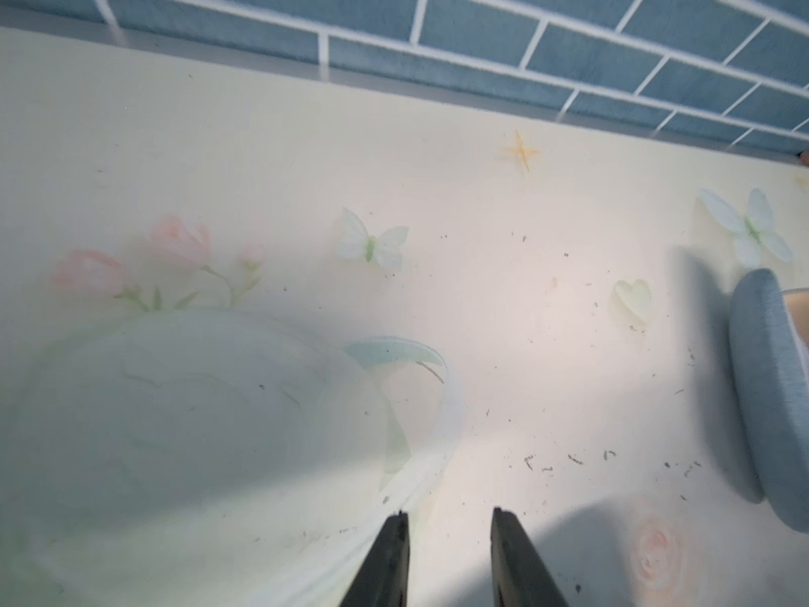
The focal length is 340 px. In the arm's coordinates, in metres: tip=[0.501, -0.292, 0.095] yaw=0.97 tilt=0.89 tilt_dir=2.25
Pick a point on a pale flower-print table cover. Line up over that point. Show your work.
Pale flower-print table cover: pixel (169, 178)
Spot straight below the gripper: (397, 494)
Gap right in the picture: about -0.128 m
Gap up in the picture: about 0.145 m
Picture right, in the arm's axes = (cos(yaw), sin(yaw)) = (cos(0.97), sin(0.97)) = (0.565, 0.825)
Picture up, in the arm's axes = (-sin(yaw), cos(yaw)) = (-0.825, 0.565)
Move = gap right * picture right + gap up * picture up = -0.128 * (0.565, 0.825) + 0.145 * (-0.825, 0.565) = (-0.192, -0.024) m
Target = tip + move = (0.501, -0.292) + (-0.192, -0.024) = (0.309, -0.316) m
Length of the move = sqrt((-0.192)^2 + (-0.024)^2) = 0.193 m
Lined up already (within 0.02 m)? 0.193 >= 0.02, so no
